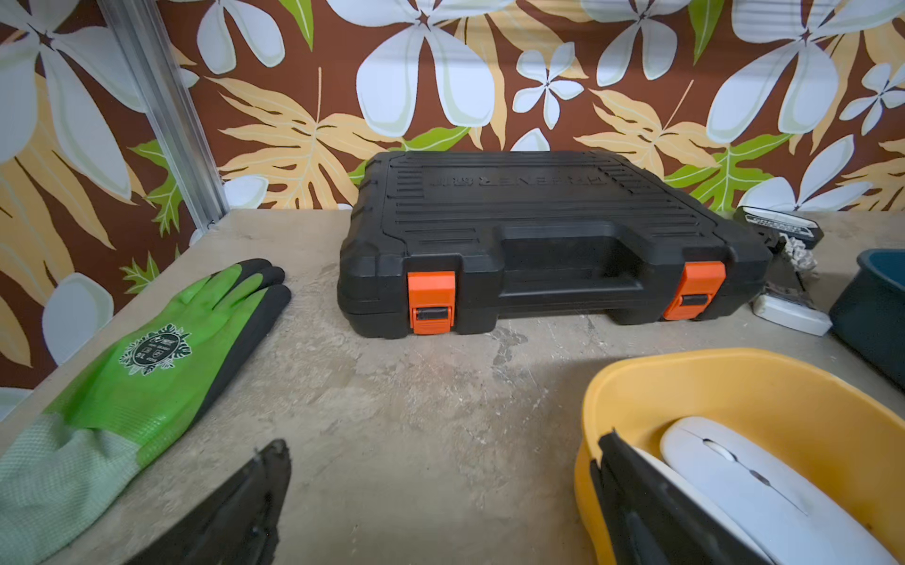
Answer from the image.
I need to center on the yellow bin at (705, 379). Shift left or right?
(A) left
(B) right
(B)

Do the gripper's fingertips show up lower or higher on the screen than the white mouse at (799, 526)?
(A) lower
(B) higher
(B)

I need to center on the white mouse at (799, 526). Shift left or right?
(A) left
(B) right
(B)

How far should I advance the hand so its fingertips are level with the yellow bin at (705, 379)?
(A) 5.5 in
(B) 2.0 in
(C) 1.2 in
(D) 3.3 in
(D)

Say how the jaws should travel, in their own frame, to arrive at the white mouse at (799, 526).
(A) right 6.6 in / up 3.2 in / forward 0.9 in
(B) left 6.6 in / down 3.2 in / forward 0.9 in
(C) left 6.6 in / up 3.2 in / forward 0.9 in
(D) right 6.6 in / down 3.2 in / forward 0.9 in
(D)

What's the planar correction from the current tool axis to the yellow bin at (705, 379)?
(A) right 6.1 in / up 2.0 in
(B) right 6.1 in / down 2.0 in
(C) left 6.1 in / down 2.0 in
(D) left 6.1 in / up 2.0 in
(B)

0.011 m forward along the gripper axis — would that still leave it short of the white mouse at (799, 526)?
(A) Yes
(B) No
(A)

